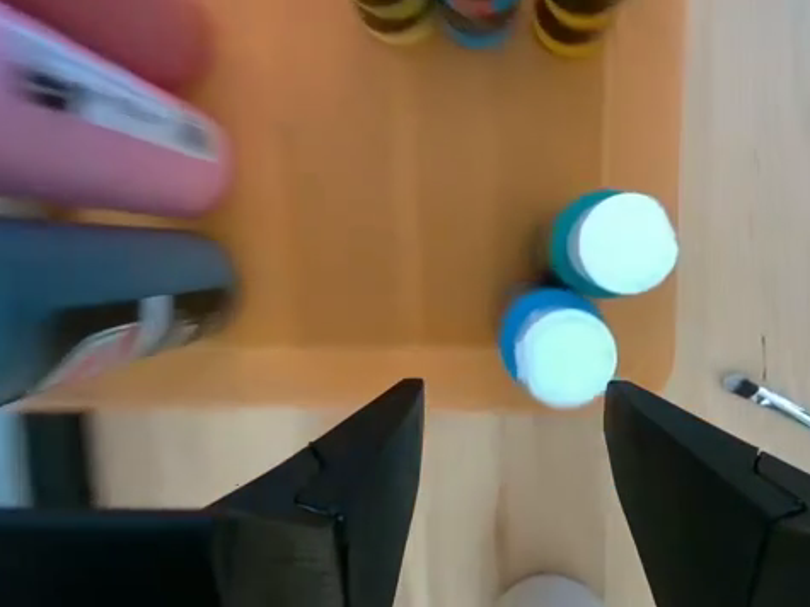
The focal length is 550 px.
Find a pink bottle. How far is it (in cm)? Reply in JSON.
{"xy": [41, 125], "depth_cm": 13.3}
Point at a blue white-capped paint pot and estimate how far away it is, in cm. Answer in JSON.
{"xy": [556, 343], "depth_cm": 14.8}
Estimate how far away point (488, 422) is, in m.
0.26
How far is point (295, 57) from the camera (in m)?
0.24
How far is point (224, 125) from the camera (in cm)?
24.2
